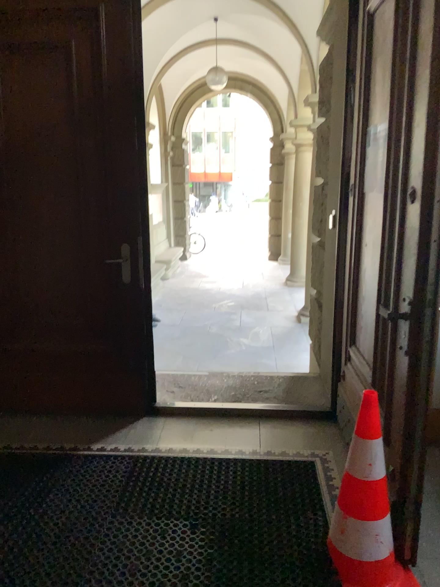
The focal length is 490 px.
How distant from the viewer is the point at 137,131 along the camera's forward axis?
2838 millimetres

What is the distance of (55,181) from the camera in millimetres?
2934

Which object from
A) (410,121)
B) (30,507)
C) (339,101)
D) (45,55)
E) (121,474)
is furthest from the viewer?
(339,101)

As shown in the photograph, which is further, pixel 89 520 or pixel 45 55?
pixel 45 55

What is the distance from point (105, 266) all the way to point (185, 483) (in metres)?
1.36

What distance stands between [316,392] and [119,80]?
92.2 inches

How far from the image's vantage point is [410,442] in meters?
1.78

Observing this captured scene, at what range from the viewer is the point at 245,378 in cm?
374

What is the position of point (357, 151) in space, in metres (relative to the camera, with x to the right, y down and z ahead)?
(0.66, -0.64, 2.32)

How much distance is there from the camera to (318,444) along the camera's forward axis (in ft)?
9.22

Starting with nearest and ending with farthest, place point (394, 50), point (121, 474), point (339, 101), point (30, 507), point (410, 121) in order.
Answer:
1. point (410, 121)
2. point (394, 50)
3. point (30, 507)
4. point (121, 474)
5. point (339, 101)

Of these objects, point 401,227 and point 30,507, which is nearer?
point 401,227

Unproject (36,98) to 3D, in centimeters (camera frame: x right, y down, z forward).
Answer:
(-106, -110, 284)

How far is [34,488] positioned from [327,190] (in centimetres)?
245

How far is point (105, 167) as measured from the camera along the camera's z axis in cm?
289

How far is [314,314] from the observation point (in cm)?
345

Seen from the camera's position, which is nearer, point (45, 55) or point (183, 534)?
point (183, 534)

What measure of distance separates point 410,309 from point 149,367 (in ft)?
6.22

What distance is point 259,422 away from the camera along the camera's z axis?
3.12 metres

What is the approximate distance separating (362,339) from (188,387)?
1572 mm

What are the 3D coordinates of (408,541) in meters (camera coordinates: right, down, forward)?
(0.70, 0.94, 1.81)

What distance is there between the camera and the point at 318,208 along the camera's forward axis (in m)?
3.29

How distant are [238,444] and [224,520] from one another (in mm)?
654
